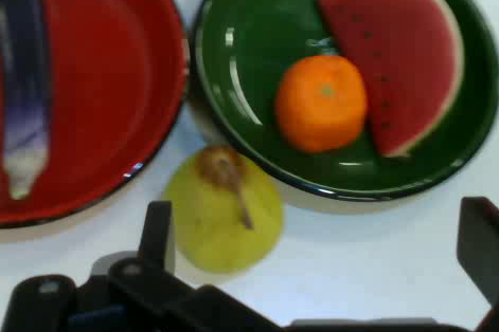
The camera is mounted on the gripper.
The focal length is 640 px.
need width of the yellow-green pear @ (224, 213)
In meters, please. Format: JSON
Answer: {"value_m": 0.075}
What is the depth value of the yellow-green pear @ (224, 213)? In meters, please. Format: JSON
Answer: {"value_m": 0.367}
